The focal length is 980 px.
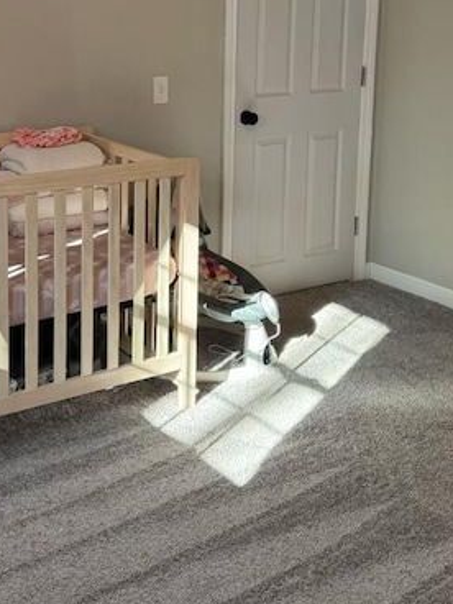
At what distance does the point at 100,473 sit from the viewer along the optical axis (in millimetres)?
3068

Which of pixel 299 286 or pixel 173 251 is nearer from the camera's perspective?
pixel 173 251

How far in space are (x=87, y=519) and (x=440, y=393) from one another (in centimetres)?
147

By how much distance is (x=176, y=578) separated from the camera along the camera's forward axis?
2594 mm

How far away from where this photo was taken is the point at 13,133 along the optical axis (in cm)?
354

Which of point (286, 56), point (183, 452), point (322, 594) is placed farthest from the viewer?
point (286, 56)

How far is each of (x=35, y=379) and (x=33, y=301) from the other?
266 mm

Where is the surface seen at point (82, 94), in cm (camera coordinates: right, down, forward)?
(-56, -81, 377)

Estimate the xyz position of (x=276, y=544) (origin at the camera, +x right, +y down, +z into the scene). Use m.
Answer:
(0.13, 0.63, 2.75)

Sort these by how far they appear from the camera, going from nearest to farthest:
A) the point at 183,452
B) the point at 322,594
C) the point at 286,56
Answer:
the point at 322,594 < the point at 183,452 < the point at 286,56

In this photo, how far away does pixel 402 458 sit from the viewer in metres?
3.22

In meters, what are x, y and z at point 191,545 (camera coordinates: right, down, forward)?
(-0.10, 0.63, 2.73)

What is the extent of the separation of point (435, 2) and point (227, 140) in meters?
1.15

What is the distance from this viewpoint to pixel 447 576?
8.68 ft

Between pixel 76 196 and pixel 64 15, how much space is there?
0.73m

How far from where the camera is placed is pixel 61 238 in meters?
3.02

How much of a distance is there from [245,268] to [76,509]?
69.0 inches

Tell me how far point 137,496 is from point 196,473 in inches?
8.4

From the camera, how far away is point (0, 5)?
11.3 ft

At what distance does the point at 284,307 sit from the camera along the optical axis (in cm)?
450

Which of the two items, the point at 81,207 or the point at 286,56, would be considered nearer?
the point at 81,207

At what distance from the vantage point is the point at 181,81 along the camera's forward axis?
4.03 m

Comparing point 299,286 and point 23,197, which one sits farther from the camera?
point 299,286
